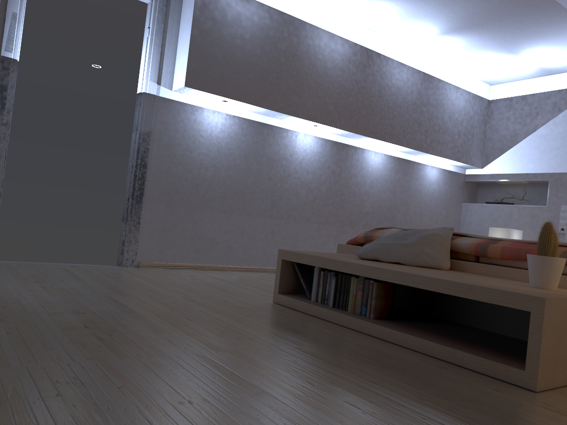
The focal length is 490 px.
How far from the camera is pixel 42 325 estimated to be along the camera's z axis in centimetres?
173

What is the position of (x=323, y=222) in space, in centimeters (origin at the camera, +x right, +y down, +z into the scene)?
(39, 9, 475)

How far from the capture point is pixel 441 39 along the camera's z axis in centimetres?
470

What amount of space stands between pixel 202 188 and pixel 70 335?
2.41 meters

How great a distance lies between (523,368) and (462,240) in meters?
1.16

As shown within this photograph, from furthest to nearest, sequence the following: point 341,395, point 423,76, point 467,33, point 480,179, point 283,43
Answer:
point 480,179, point 423,76, point 467,33, point 283,43, point 341,395

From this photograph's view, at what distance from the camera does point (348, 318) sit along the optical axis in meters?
2.28

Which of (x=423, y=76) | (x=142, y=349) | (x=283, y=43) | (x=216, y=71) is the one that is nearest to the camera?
(x=142, y=349)

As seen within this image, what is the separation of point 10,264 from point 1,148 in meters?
0.74

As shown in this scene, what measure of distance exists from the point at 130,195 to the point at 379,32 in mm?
2825

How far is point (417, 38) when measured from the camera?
4.76 meters

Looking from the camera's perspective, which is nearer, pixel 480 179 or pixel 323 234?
pixel 323 234

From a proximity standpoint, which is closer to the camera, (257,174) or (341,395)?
(341,395)

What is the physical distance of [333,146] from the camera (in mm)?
4774

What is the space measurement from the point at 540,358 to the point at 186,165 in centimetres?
293

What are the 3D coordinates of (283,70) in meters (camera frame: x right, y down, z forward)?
(0.00, -1.19, 4.12)

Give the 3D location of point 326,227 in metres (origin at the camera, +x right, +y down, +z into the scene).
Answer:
(0.42, 0.14, 4.78)

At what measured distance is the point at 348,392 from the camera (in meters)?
1.38

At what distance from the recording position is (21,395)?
110 cm

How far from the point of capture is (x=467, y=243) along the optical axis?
2652 mm

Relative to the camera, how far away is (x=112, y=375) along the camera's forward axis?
4.26 feet

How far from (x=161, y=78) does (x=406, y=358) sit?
2826 millimetres

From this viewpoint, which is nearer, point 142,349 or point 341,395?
point 341,395
